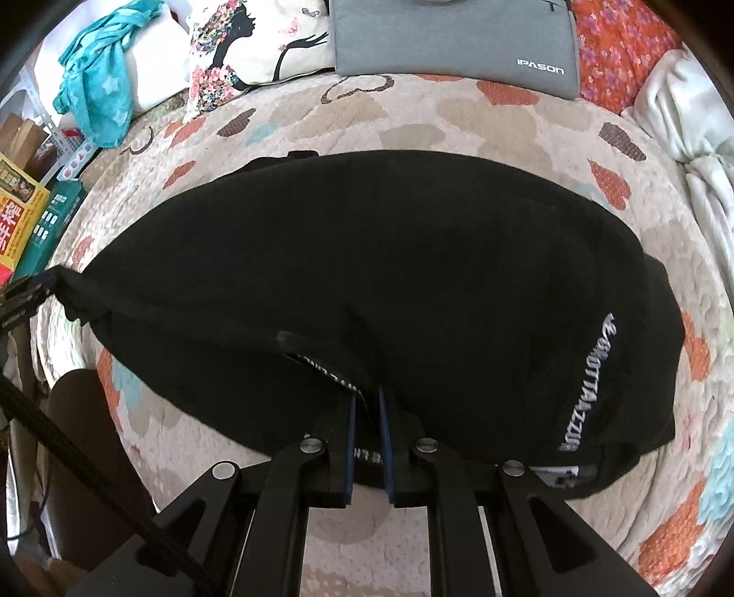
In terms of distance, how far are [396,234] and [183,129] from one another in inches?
22.69

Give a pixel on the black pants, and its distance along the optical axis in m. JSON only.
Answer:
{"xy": [367, 274], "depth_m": 0.133}

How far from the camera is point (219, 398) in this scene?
14.1 centimetres

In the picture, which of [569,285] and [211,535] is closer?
[211,535]

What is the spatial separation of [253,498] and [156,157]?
2.005 feet

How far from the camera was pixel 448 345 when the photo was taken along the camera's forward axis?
121 mm

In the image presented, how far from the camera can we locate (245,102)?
37.0 cm

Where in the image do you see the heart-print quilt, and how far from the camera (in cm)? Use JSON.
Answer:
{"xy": [459, 115], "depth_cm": 22.7}

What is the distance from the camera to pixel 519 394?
0.109 m

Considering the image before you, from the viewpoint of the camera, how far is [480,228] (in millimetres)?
123

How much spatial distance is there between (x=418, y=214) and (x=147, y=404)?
0.230 metres

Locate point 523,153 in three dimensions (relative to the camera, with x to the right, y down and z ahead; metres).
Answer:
(0.145, -0.147, 0.194)

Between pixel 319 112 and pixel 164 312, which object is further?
pixel 319 112

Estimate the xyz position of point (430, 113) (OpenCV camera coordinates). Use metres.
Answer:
(0.071, -0.213, 0.234)

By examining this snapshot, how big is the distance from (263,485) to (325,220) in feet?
0.405

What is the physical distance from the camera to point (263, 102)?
0.351 metres

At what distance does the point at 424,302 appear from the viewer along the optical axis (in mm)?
126

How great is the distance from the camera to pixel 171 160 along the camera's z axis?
35.0 cm

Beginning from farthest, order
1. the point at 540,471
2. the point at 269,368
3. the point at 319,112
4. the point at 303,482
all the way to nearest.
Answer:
the point at 319,112, the point at 269,368, the point at 540,471, the point at 303,482
